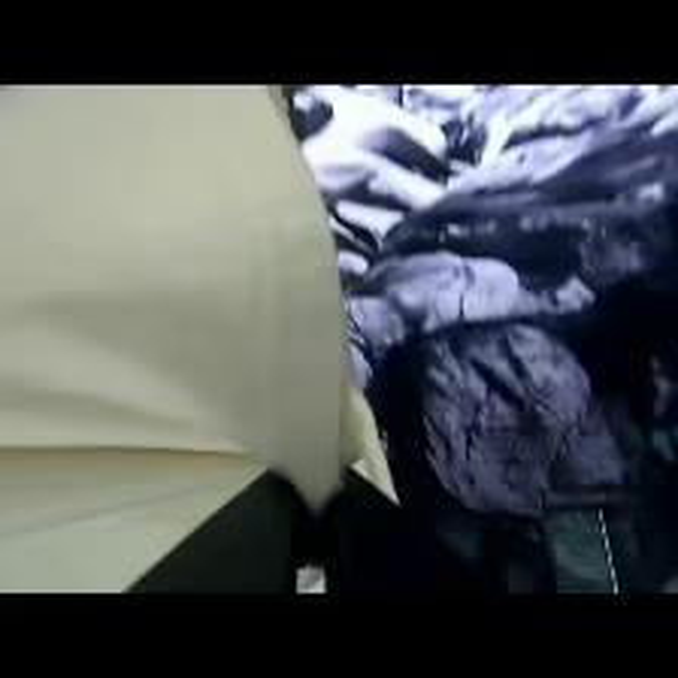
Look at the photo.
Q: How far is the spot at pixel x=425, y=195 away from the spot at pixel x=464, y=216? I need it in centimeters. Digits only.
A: 1.3
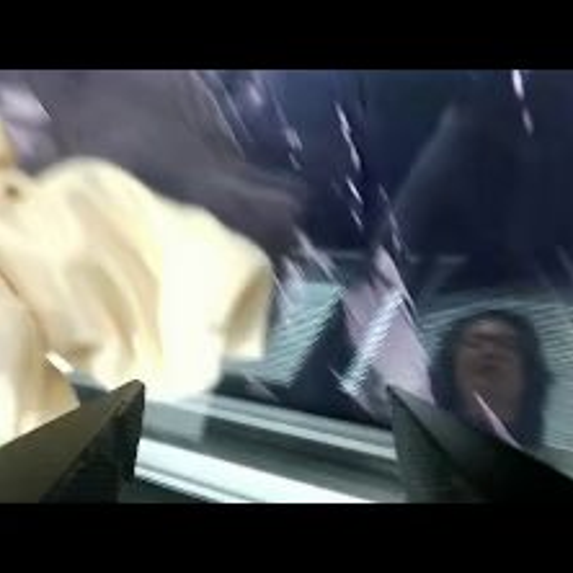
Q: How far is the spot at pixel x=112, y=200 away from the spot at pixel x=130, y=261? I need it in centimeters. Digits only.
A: 1.9
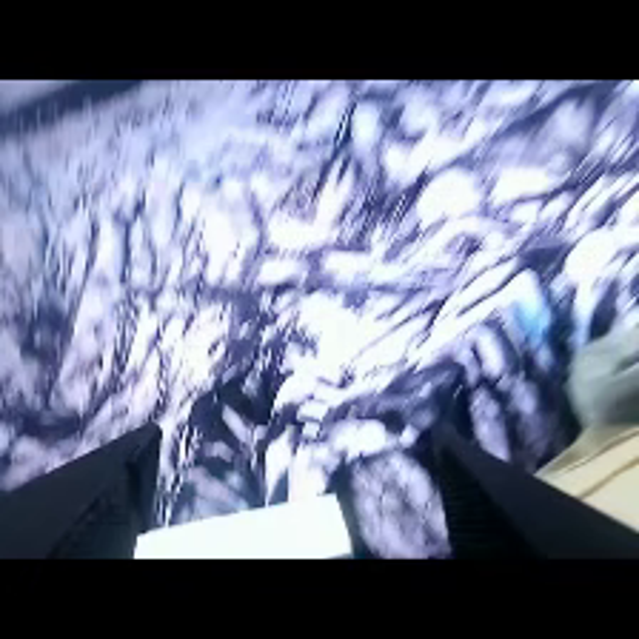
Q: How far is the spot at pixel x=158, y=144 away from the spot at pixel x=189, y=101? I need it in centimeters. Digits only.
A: 4.1
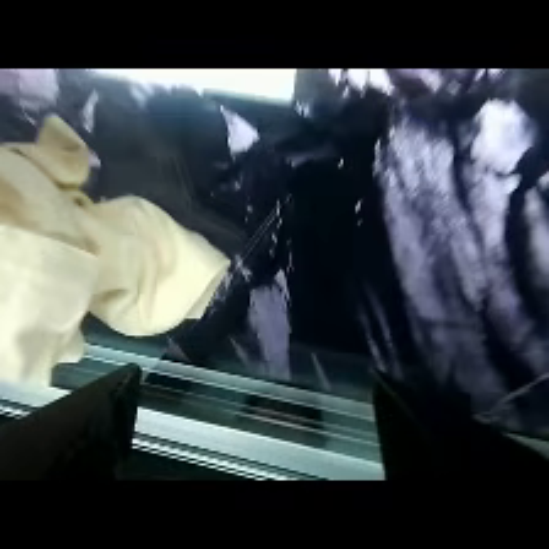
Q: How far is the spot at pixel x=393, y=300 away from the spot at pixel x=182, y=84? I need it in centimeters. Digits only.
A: 16.2
